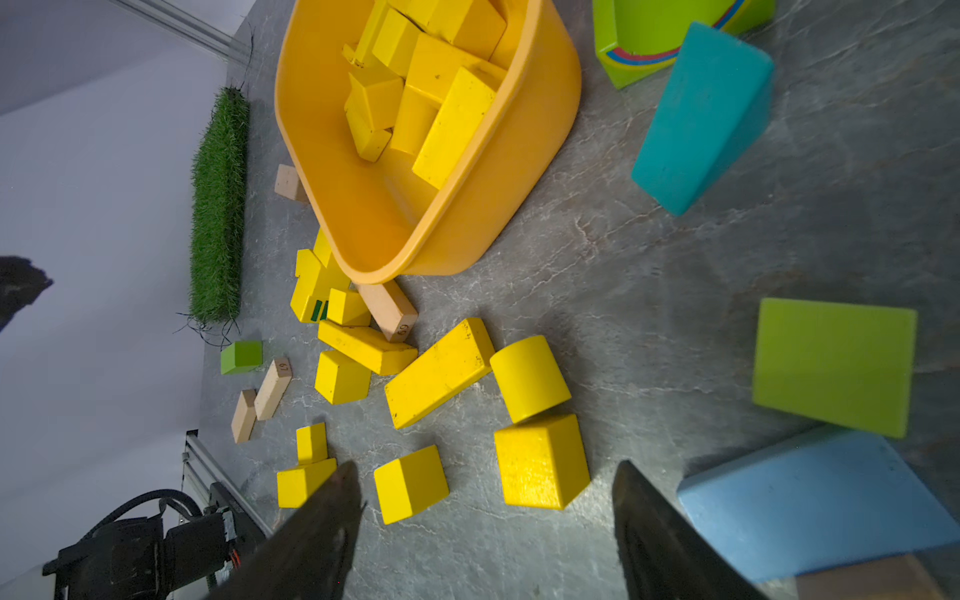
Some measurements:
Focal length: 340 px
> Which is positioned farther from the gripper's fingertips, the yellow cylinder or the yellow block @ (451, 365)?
the yellow block
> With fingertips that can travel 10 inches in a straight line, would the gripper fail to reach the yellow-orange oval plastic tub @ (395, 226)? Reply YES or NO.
NO
